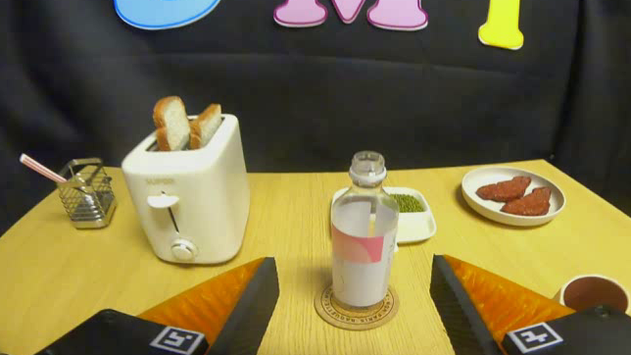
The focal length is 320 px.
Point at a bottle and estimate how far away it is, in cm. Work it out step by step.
Position in the image: (364, 234)
Edge pixels: (330, 229), (397, 229)
Size in the image = 397 - 330 = 67 px
Real size ≈ 5.3 cm
Depth = focal length * real size / size in the image = 320 * 5.3 / 67 = 25.3 cm
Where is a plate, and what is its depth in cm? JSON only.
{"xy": [480, 203], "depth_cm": 47.4}
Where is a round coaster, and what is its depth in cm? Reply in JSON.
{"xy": [357, 316], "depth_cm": 28.1}
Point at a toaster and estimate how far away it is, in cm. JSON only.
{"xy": [187, 192], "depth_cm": 29.7}
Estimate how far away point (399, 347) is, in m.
0.239
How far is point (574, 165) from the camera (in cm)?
97.3
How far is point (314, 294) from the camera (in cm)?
31.7
